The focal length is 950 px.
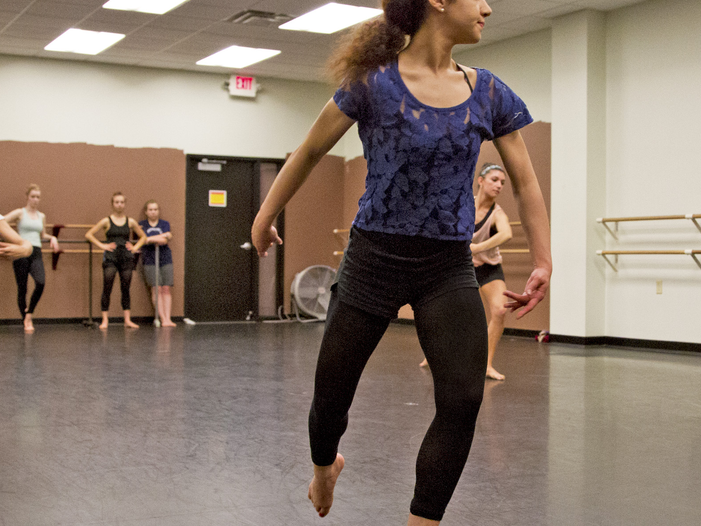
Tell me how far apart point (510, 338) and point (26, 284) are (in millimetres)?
5249

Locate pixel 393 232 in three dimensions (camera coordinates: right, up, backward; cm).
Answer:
(10, 7, -211)

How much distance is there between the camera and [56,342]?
895 cm

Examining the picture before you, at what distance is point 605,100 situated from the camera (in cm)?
923

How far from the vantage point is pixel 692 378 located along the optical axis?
6.24 m

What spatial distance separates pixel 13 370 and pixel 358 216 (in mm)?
4979

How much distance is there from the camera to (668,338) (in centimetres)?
855

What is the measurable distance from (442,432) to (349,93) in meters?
0.79

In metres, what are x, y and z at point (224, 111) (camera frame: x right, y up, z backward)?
(-1.67, 2.01, -12.78)

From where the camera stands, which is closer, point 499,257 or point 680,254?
point 499,257

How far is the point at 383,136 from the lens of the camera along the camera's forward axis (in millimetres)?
2094

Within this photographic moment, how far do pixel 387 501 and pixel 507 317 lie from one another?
6.92m

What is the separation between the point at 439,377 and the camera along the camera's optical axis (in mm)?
2126

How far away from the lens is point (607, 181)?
923 centimetres

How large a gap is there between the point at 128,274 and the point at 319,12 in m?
4.03

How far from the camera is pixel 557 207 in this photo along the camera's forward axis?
9.46 m

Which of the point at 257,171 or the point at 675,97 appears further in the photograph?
the point at 257,171

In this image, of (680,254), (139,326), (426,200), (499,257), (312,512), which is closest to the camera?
(426,200)

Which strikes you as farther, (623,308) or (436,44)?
(623,308)

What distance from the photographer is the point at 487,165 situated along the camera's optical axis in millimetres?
5768

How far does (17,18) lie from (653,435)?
8040 mm

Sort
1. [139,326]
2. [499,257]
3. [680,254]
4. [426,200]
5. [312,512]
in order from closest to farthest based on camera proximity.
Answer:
1. [426,200]
2. [312,512]
3. [499,257]
4. [680,254]
5. [139,326]

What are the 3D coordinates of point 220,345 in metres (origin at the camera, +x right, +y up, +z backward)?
(-1.18, -0.75, -8.74)
